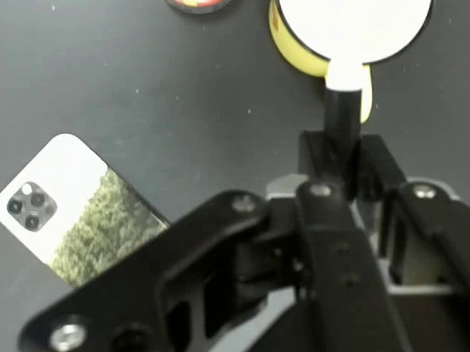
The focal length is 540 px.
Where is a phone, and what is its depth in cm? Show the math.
Location: (70, 209)
Opposite edges: (38, 257), (118, 173)
Apparent size = √((118 − 38)² + (257 − 173)²) = 116 px
Actual size ≈ 7.7 cm
Depth = focal length × actual size / apparent size = 540 × 7.7 / 116 = 35.8 cm
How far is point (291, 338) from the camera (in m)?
0.085
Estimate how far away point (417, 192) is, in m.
0.127
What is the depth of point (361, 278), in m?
0.090
